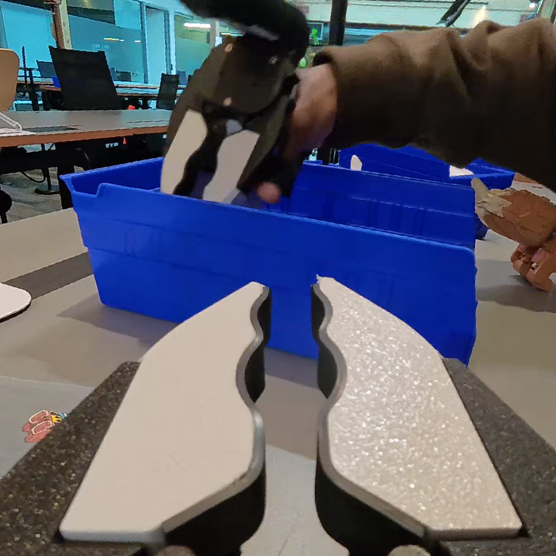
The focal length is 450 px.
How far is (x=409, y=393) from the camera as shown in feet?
0.275

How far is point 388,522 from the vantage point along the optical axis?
0.062 m

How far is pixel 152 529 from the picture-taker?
0.201ft

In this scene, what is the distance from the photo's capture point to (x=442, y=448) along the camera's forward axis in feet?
0.236

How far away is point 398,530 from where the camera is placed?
0.061 meters

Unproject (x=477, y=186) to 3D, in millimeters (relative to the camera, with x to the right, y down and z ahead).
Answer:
(204, -91, 461)

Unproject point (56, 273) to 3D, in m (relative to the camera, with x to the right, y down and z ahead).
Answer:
(-0.203, -0.001, 0.428)

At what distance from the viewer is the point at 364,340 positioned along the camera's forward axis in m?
0.100

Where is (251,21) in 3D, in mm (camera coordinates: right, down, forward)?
(-15, -158, 299)

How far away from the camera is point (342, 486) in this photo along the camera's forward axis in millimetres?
66

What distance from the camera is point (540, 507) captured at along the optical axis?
0.203ft

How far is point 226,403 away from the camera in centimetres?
8.3
